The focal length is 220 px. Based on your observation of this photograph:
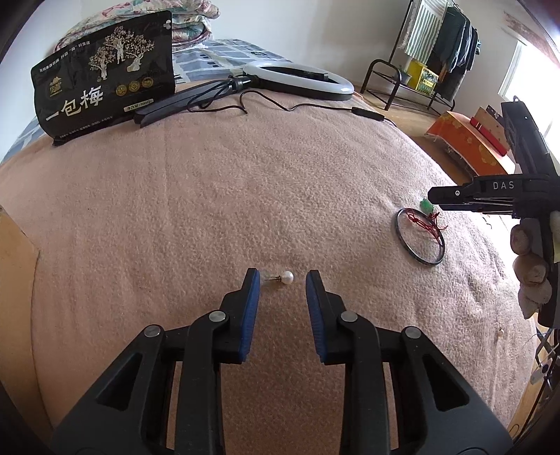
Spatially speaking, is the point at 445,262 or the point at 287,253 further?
the point at 445,262

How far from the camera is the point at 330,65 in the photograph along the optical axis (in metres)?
1.475

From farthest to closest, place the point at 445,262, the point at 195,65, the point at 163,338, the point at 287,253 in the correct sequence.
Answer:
1. the point at 195,65
2. the point at 445,262
3. the point at 287,253
4. the point at 163,338

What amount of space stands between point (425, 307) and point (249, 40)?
164.7 cm

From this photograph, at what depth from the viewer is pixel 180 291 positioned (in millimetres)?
121

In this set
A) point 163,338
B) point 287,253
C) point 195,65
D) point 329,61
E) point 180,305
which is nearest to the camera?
point 163,338

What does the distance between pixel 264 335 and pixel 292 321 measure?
0.019 meters

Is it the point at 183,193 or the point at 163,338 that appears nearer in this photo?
the point at 163,338

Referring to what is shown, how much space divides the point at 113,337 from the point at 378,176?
0.948 feet

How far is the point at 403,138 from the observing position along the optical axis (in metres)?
0.334

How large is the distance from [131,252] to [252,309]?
4.04 inches

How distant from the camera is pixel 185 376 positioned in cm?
4.8

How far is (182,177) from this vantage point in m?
0.179

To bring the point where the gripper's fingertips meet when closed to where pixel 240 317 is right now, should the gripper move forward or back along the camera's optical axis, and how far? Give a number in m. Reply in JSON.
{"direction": "back", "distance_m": 0.049}

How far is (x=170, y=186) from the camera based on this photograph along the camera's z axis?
170 mm

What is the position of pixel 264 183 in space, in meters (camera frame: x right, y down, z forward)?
(-0.014, -0.033, 0.190)

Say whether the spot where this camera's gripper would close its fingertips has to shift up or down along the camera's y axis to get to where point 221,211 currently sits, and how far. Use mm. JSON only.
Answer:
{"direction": "up", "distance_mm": 42}

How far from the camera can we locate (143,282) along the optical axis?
0.390ft

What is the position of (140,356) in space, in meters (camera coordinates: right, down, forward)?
(-0.050, 0.048, 0.053)

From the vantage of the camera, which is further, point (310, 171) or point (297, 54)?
point (297, 54)

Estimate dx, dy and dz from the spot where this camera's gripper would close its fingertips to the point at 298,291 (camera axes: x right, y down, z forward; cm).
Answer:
(1.1, 1.2, 0.4)

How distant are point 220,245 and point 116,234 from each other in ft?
0.286

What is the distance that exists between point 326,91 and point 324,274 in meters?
0.342

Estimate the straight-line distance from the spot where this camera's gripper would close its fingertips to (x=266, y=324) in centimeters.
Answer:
3.1

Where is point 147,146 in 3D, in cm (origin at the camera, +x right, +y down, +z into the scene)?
(-15.0, -8.3, 19.9)

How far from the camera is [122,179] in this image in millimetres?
166

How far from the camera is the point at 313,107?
1.062 ft
